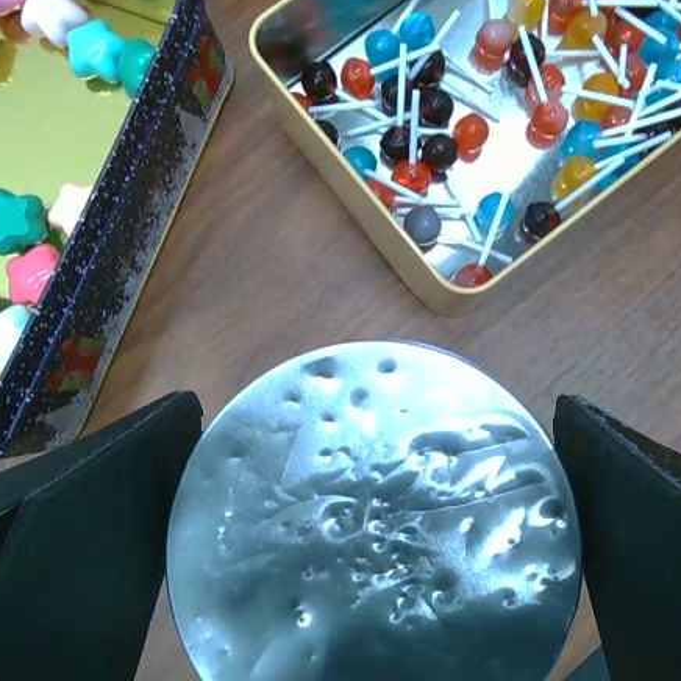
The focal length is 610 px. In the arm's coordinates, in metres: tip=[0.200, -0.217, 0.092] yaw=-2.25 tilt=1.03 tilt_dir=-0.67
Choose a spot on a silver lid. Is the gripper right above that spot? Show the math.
Silver lid: pixel (374, 517)
Where the gripper would land: (376, 411)
Offset right in the image ≈ 0.000 m
Offset up in the image ≈ -0.023 m
Image right, in the arm's axes = (cos(yaw), sin(yaw)) = (cos(-2.25), sin(-2.25)) = (-0.628, -0.778)
Image up, in the arm's axes = (-sin(yaw), cos(yaw)) = (0.778, -0.628)
Move = offset right × image right + offset up × image up = 0.000 × (-0.628, -0.778) + (-0.023) × (0.778, -0.628) = (-0.018, 0.014) m
Goal = tip + move = (0.200, -0.217) + (-0.018, 0.014) = (0.182, -0.203) m
Distance to move = √((-0.018)² + 0.014²) = 0.023 m
Lined up (within 0.02 m)? 0.023 ≥ 0.02, so no
